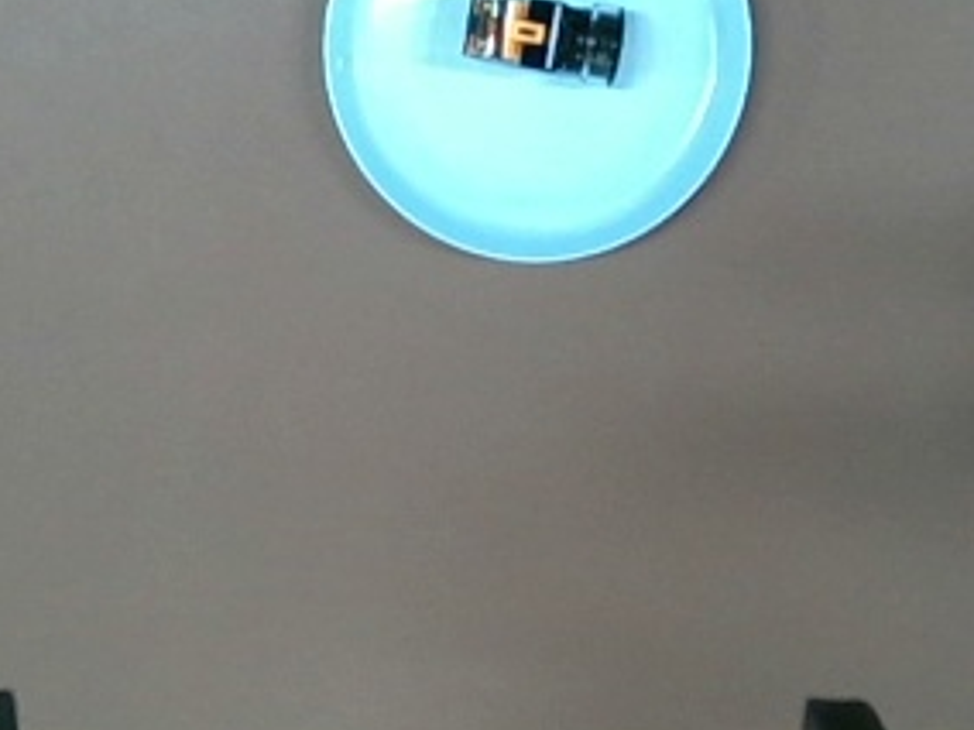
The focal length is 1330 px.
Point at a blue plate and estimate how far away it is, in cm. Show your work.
Location: (519, 166)
Opposite edges: (327, 47), (749, 47)
Apparent size = 749 - 327 = 422 px
True size: about 18.4 cm
Depth = focal length * true size / apparent size = 1330 * 18.4 / 422 = 58.0 cm
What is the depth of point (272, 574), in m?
0.638
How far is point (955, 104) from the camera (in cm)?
59.2
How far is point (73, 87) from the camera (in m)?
0.607
